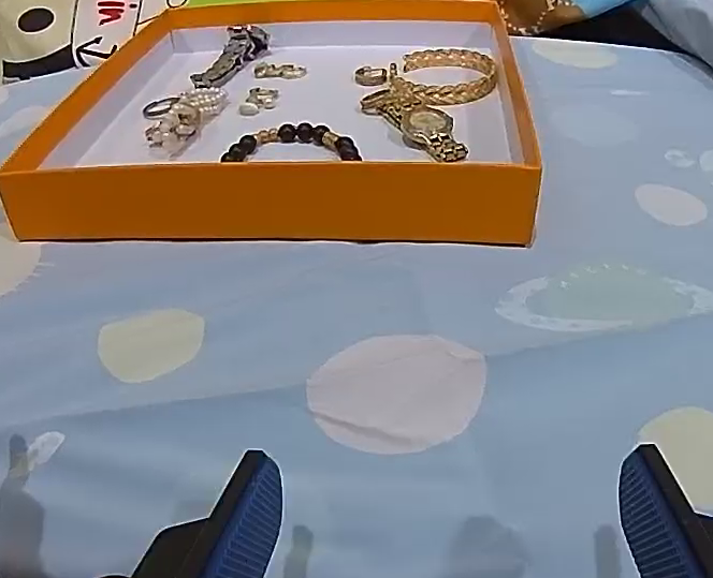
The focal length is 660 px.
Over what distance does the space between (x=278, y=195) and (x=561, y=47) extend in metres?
0.245

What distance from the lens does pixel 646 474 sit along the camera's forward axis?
0.317 ft

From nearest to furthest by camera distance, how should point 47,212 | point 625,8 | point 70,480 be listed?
point 70,480 < point 47,212 < point 625,8

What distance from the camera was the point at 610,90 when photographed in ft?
1.080

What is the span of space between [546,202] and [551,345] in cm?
7.8

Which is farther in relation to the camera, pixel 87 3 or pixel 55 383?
pixel 87 3

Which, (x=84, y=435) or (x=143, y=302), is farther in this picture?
(x=143, y=302)

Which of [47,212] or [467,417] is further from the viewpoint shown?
[47,212]

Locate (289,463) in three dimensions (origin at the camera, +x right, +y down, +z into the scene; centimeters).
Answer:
(-1.8, 4.4, 16.6)

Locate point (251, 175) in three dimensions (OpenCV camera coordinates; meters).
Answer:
(-0.035, -0.038, 0.220)

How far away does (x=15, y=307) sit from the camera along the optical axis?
22.0 centimetres

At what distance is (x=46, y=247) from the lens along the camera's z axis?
0.246 metres

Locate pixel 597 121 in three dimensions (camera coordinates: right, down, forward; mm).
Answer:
(115, -82, 301)

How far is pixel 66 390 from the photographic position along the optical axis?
18.9 centimetres

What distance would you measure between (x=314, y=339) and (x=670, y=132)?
209mm

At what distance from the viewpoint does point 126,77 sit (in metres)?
0.336

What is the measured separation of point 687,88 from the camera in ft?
1.095

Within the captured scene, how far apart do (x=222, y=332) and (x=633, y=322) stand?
0.419ft

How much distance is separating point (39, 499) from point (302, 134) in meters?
0.191

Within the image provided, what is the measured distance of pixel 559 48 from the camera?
37.8 centimetres

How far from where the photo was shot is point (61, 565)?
145mm

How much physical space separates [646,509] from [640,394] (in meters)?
0.087

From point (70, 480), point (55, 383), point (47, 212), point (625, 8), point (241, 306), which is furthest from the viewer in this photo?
point (625, 8)
